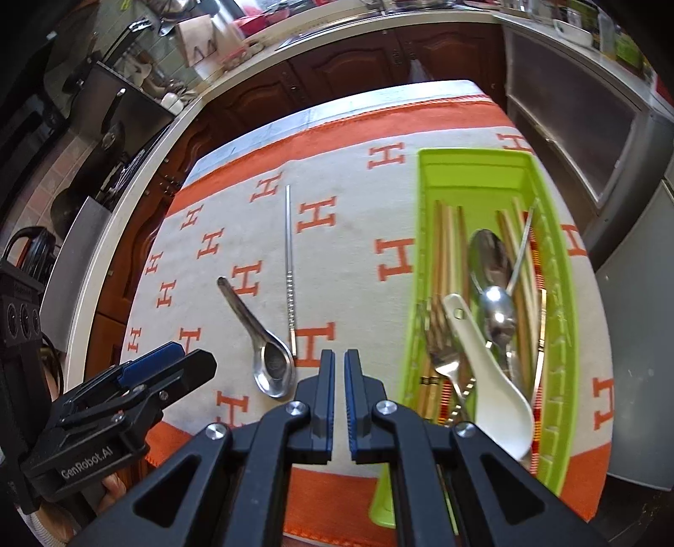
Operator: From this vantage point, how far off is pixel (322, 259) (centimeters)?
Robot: 25 cm
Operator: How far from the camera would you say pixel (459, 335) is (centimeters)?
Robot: 15 cm
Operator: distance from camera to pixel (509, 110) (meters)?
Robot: 0.61 m
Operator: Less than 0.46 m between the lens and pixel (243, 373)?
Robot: yes
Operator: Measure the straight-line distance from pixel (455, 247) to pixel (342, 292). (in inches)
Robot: 4 in
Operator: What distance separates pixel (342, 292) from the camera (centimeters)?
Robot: 23 cm
